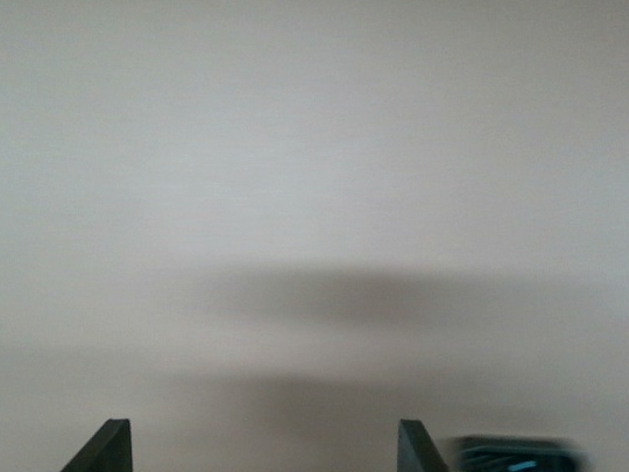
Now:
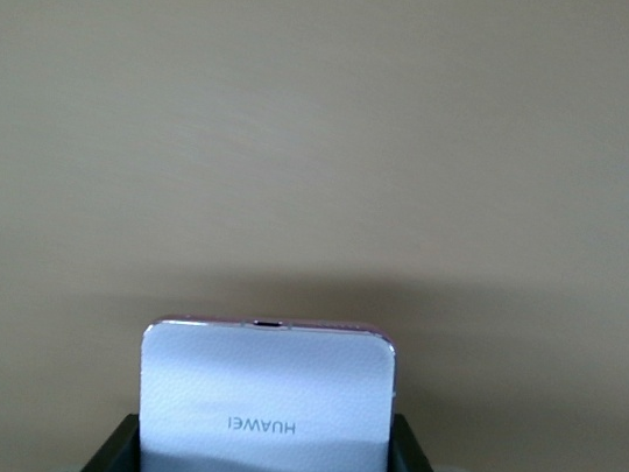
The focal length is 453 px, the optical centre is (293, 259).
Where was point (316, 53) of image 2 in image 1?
[395, 211]
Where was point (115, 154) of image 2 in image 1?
[248, 290]
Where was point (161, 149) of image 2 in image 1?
[282, 286]
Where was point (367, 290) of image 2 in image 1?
[440, 383]
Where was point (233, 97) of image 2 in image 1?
[334, 245]
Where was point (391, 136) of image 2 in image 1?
[454, 269]
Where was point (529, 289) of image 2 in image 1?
[565, 378]
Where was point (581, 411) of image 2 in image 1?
[612, 469]
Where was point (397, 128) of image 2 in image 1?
[458, 263]
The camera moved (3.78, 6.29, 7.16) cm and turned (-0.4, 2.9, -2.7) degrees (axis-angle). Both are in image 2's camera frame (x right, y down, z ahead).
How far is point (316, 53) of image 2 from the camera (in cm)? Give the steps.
In image 1: (395, 211)
Lens distortion: small
With the camera's turn undone = (395, 211) rotated by (0.4, -2.9, 2.7) degrees = (373, 213)
Parallax in y = 213 − 53 = 160 px
Pixels from centre = 213 − 259 = -46 px
Depth = (focal length × move down − pixels from centre × move ahead) ÷ parallax = (453 × 6.29 − (-46) × 7.16) ÷ 160 = (2849.37 − (-329.36)) ÷ 160 = 3178.73 ÷ 160 = 19.9 cm
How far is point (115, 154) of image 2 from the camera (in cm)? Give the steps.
In image 1: (248, 290)
Lens distortion: small
With the camera's turn undone = (248, 290) rotated by (0.4, -2.9, 2.7) degrees = (223, 284)
Parallax in y = 284 − 154 = 130 px
Pixels from centre = 284 − 259 = 25 px
Depth = (focal length × move down − pixels from centre × move ahead) ÷ parallax = (453 × 6.29 − 25 × 7.16) ÷ 130 = (2849.37 − 179) ÷ 130 = 2670.37 ÷ 130 = 20.5 cm
